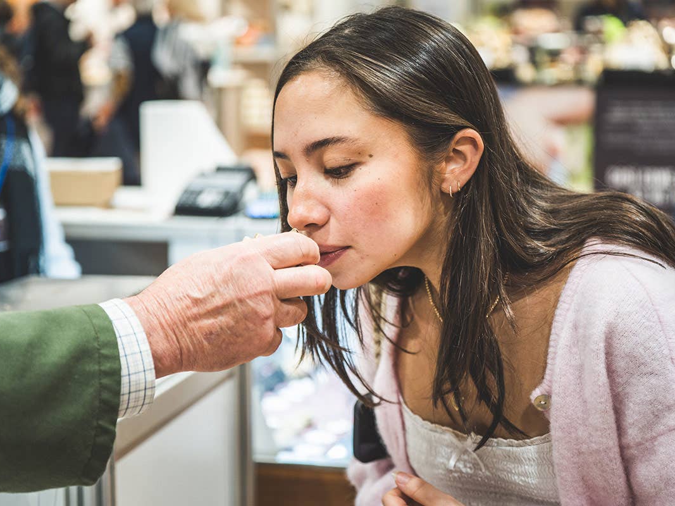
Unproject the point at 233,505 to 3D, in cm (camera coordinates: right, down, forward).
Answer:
(-27, 65, 202)

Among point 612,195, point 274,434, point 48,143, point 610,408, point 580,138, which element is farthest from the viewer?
point 48,143

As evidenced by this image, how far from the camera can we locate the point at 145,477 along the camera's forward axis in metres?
1.50

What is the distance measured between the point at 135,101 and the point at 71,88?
57 cm

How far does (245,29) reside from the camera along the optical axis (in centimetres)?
749

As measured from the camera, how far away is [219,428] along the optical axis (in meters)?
1.89

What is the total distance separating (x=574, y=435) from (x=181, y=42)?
6051 mm

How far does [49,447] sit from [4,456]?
1.9 inches

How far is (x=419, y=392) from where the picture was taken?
148 cm

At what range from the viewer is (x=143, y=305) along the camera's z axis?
99 cm

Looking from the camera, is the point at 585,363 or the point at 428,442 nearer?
the point at 585,363

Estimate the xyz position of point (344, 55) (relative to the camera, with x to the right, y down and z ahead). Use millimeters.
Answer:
(11, -303, 1208)

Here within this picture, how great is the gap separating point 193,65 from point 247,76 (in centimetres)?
101

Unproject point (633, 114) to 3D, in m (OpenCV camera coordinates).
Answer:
(1.47, -0.69, 3.91)

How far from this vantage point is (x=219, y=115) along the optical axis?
7488 mm

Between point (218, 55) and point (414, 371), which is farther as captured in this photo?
point (218, 55)

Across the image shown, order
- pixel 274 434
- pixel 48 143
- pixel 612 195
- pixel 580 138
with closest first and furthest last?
pixel 612 195, pixel 274 434, pixel 580 138, pixel 48 143

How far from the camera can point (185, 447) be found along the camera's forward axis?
66.2 inches

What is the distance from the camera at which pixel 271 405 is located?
267 centimetres

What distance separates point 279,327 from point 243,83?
266 inches

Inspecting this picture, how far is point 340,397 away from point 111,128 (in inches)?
174

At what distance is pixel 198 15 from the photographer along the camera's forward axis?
7301 mm
